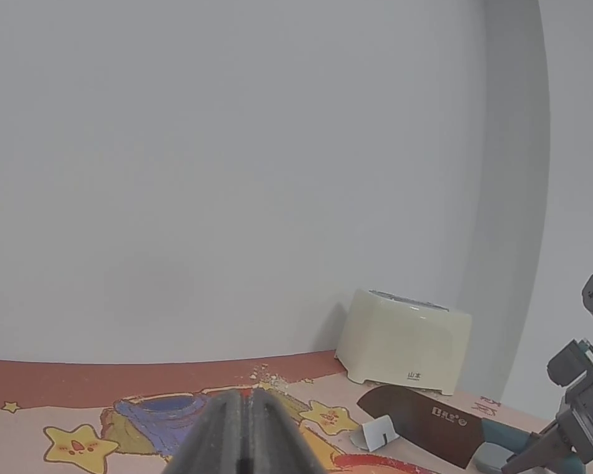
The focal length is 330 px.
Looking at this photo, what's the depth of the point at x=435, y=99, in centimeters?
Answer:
Close to 95.1 centimeters.
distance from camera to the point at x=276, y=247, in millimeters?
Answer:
It's roughly 546 millimeters from the lens.
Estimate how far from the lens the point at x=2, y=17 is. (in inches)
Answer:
That's 8.3 inches.
